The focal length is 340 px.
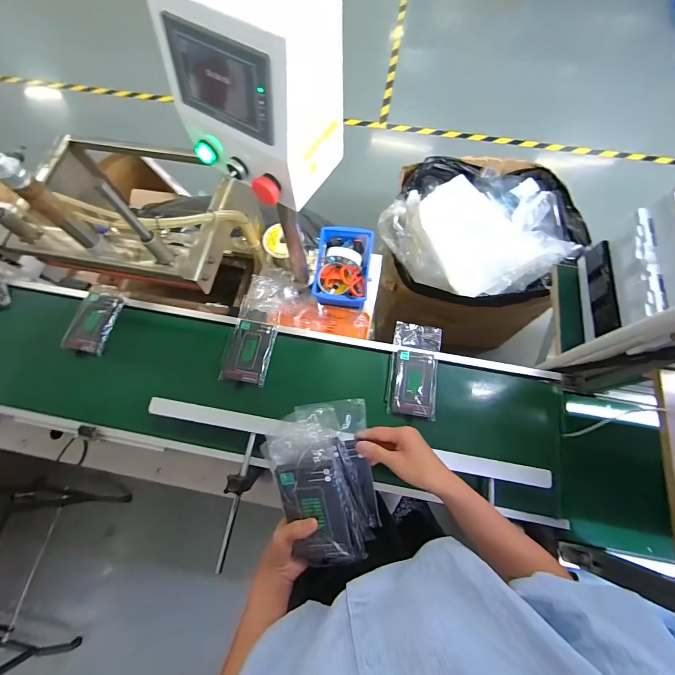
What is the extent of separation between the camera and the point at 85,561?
1222 millimetres

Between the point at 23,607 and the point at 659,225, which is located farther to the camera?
the point at 23,607

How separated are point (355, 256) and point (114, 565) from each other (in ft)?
4.701

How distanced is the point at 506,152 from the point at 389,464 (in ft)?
6.755

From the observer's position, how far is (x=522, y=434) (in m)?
0.852

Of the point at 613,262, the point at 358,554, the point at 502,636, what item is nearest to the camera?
the point at 502,636

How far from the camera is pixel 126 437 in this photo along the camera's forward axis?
2.236ft

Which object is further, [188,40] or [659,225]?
[659,225]

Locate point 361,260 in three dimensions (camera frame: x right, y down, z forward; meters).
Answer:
(0.058, -0.188, 0.818)

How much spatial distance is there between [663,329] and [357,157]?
72.22 inches

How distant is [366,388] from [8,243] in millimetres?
716

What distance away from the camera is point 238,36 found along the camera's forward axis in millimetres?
326

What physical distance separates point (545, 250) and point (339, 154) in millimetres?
809

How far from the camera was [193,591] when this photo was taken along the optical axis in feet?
4.321

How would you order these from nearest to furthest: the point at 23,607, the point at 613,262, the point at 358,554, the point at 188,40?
the point at 188,40 < the point at 358,554 < the point at 613,262 < the point at 23,607

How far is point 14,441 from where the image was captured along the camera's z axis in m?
0.725

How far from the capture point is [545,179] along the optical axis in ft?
3.636

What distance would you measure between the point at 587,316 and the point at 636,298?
14.9 cm

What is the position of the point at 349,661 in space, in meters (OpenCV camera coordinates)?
(0.010, 0.275, 0.287)

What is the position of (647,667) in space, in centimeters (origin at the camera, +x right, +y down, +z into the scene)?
(23.1, 24.7, 25.2)

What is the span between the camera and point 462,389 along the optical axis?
3.281 feet

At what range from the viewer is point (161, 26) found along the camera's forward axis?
14.04 inches
